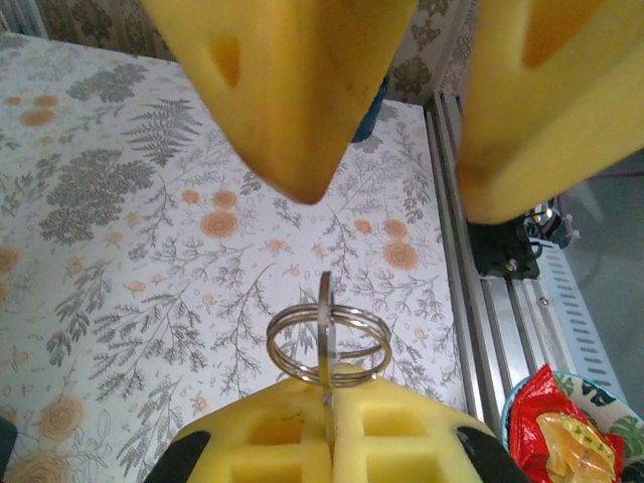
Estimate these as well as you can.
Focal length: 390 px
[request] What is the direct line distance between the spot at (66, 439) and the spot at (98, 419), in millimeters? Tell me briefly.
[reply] Close to 21 mm.
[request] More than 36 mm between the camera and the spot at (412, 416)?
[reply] Yes
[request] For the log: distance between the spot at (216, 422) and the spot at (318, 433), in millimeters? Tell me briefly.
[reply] About 18 mm, straight-line.
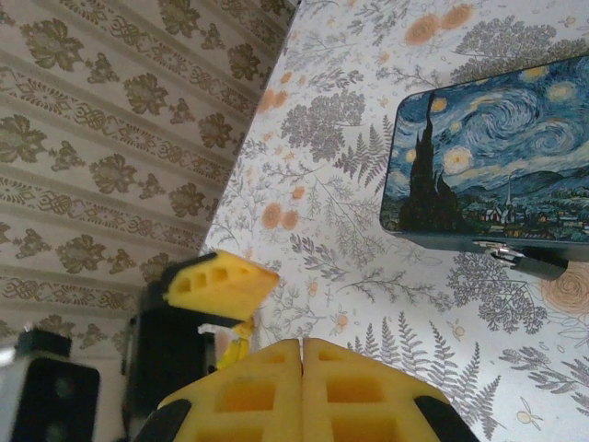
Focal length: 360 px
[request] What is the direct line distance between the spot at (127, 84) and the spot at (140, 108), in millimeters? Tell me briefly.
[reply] Close to 40 mm.
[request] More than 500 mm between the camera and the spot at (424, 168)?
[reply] No
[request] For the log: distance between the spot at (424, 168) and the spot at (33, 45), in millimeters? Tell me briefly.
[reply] About 533 mm, straight-line.
